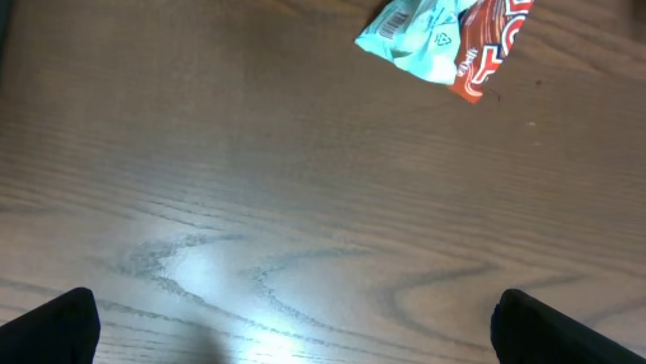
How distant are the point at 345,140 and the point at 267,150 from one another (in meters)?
0.064

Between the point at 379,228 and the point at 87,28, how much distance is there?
10.97 inches

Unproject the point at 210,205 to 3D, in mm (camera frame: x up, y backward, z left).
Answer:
(-19, -326, 90)

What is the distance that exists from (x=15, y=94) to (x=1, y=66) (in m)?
0.022

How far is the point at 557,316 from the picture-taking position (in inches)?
3.20

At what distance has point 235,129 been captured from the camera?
1.057 feet

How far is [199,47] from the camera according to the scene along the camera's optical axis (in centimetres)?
30.9

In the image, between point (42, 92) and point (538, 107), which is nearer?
point (42, 92)

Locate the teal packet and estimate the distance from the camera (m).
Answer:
(431, 19), 0.291 m

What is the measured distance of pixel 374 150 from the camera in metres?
0.344

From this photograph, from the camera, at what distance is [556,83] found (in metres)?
0.365

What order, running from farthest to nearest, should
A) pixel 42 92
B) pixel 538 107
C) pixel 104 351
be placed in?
pixel 538 107 > pixel 104 351 > pixel 42 92

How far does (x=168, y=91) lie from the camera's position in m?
0.309

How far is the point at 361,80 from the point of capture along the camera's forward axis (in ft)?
1.099

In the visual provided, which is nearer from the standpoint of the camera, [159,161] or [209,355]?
[159,161]

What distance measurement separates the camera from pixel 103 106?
302 mm

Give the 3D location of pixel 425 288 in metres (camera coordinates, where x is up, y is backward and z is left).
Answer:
(-0.091, -0.367, -0.088)

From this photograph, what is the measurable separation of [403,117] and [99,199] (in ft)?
0.825
